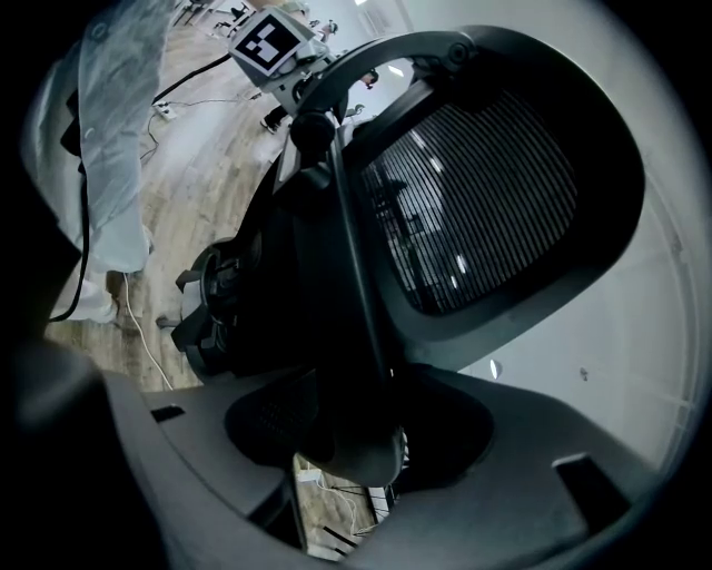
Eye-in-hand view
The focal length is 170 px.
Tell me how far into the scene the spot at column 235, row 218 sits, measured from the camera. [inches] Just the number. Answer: 39.6
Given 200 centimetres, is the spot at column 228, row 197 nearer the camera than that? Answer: Yes
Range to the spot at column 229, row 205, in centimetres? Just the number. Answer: 97.7
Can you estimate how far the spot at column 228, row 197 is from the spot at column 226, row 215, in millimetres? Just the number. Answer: 163
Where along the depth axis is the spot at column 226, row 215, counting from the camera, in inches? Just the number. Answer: 37.2
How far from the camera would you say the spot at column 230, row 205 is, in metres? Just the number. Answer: 0.986
